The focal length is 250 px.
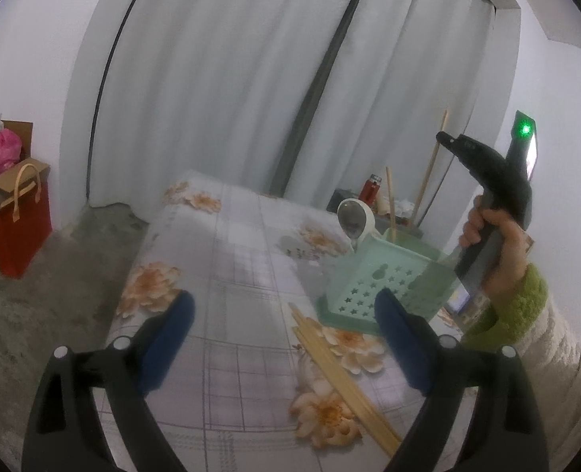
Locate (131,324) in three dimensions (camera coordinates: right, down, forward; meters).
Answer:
(-0.164, 0.094, 0.203)

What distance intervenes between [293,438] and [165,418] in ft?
0.368

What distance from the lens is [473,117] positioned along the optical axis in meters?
1.161

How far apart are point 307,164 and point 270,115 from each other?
0.282 metres

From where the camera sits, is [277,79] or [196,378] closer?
[196,378]

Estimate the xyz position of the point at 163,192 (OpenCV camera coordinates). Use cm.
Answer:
(-61.8, -21.1, 106.8)

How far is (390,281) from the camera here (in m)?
0.287

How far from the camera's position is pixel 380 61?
0.923 meters

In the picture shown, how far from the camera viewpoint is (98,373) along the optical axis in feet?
0.169

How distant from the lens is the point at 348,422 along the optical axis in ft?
0.640

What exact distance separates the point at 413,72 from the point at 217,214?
53.99 inches

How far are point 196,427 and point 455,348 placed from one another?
0.637ft

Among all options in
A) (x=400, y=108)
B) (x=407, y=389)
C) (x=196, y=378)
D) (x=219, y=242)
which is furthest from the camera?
(x=400, y=108)

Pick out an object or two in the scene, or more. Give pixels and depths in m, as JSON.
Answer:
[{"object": "mint-green utensil holder", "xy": [388, 277], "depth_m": 0.283}, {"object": "flower-print tablecloth", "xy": [244, 261], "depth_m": 0.377}, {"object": "white ladle", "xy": [358, 221], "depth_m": 0.296}]

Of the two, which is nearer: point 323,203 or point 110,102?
point 110,102

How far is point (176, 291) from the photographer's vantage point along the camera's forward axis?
0.266 metres

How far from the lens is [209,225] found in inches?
16.67

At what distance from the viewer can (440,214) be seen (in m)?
1.412
